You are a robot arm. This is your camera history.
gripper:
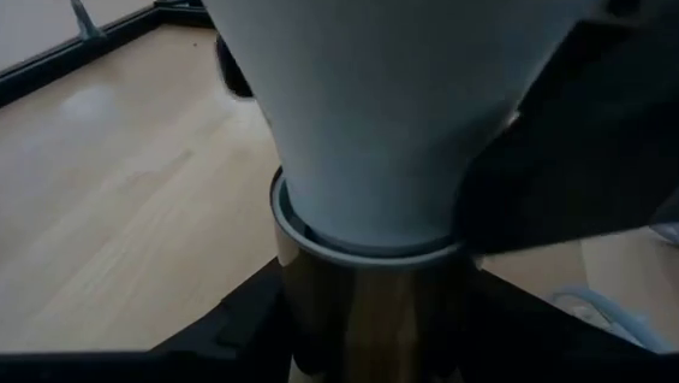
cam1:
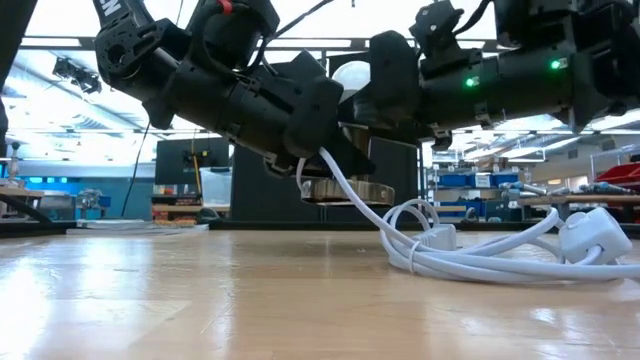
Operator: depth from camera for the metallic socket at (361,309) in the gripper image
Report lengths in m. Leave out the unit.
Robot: 0.067
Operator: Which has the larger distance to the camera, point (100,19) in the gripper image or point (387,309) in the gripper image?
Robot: point (100,19) in the gripper image
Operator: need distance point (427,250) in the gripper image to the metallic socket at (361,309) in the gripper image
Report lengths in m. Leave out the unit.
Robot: 0.015
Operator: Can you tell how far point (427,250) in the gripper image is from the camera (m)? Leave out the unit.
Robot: 0.063
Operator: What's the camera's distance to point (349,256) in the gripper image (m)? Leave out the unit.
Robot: 0.063
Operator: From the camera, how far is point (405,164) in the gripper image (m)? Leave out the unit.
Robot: 0.053
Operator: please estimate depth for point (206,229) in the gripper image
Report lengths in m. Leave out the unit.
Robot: 0.226
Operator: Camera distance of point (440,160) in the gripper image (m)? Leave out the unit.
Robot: 0.053
